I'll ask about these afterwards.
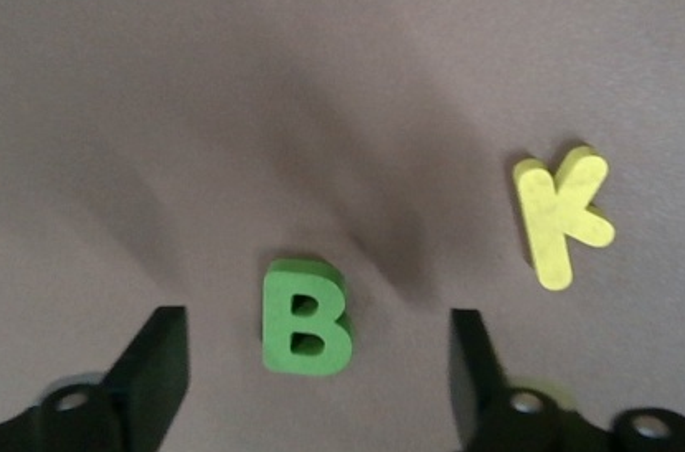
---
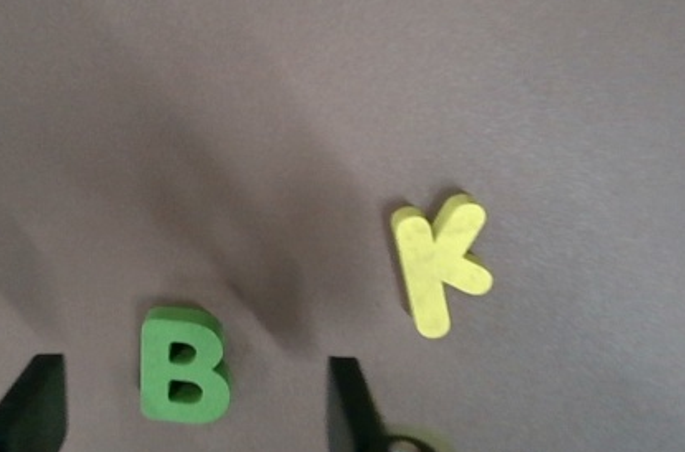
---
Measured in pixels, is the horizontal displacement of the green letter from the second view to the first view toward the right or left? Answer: right
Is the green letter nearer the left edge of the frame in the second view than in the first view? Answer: yes
